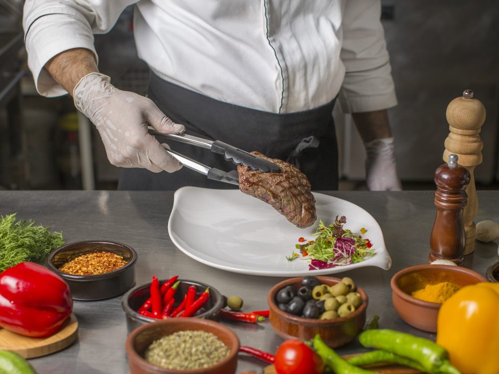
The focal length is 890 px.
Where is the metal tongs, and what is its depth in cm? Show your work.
Pixel: (221, 150)
Edges: (148, 132), (279, 172)
Span in pixels = sqrt((279 - 148)^2 + (172 - 132)^2) = 137 px
Real span: about 20.1 cm
Depth = focal length * real span / span in pixels = 890 * 20.1 / 137 = 130.6 cm
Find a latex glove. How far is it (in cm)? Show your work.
Pixel: (125, 123)
Edges: (80, 81), (174, 170)
Span in pixels = sqrt((174 - 80)^2 + (170 - 81)^2) = 129 px
Real span: about 19.9 cm
Depth = focal length * real span / span in pixels = 890 * 19.9 / 129 = 137.3 cm
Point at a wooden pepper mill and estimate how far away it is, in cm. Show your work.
Pixel: (467, 149)
Edges: (464, 91), (470, 253)
Span in pixels = sqrt((470 - 464)^2 + (253 - 91)^2) = 162 px
Real span: about 21.7 cm
Depth = focal length * real span / span in pixels = 890 * 21.7 / 162 = 119.2 cm
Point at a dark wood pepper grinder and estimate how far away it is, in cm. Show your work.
Pixel: (449, 212)
Edges: (446, 259), (453, 154)
Span in pixels = sqrt((453 - 446)^2 + (259 - 154)^2) = 105 px
Real span: about 13.9 cm
Depth = focal length * real span / span in pixels = 890 * 13.9 / 105 = 117.8 cm
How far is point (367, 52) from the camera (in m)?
1.691
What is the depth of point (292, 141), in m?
1.532
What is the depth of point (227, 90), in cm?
149.1
